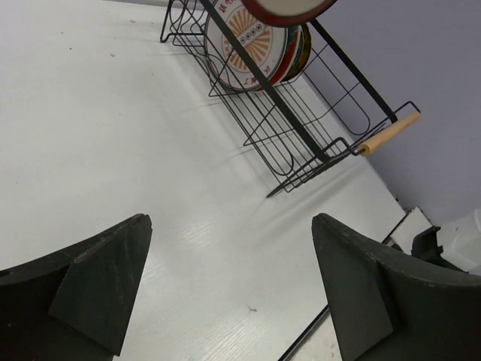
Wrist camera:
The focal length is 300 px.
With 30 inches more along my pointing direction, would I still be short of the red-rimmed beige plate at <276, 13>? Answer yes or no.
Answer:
no
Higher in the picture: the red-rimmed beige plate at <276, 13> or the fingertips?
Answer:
the red-rimmed beige plate at <276, 13>
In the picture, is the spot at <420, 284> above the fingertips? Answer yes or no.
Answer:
no
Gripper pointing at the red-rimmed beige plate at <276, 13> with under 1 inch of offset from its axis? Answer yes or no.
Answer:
no
